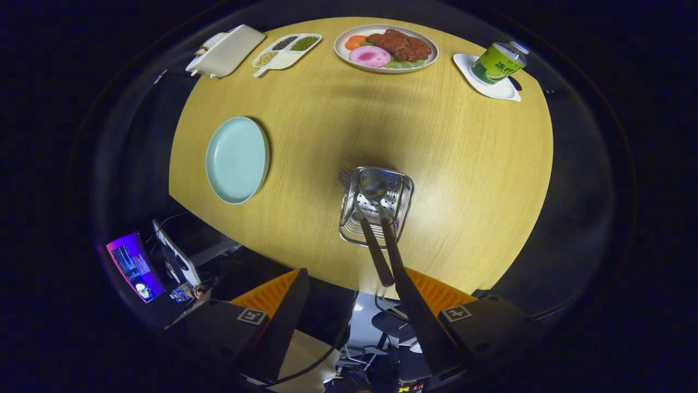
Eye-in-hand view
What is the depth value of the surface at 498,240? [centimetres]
Roughly 27 centimetres.
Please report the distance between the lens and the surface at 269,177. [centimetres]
34 centimetres or so.
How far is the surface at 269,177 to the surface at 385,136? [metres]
Just about 0.24 metres.
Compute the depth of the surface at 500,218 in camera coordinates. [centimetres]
That's 26 centimetres.
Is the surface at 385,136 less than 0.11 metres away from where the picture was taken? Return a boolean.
False
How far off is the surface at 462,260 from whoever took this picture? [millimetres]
I'd estimate 292 millimetres.
